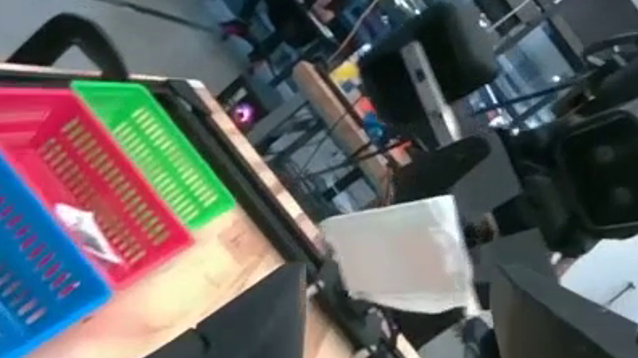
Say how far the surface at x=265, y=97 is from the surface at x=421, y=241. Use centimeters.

249.0 cm

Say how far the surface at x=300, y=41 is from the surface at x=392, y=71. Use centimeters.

377.4 cm

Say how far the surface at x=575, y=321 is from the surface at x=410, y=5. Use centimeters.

438.4 cm

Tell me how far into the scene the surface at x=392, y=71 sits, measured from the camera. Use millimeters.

250 mm

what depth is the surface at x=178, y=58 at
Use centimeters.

329.2 cm

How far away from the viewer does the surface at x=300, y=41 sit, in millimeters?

3896 mm

